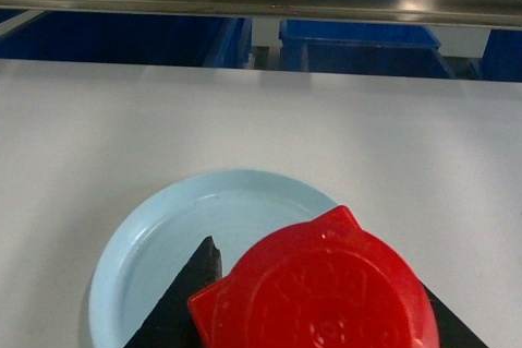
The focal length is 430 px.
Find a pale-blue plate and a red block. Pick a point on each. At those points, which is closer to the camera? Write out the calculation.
Pale-blue plate: pixel (162, 255), depth ~ 29.8 cm
Red block: pixel (319, 321), depth ~ 6.2 cm
Comparison: 6.2 < 29.8
Closer to the camera: red block
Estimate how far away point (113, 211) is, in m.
0.333
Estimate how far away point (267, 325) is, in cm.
6.3
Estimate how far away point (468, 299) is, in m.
0.289
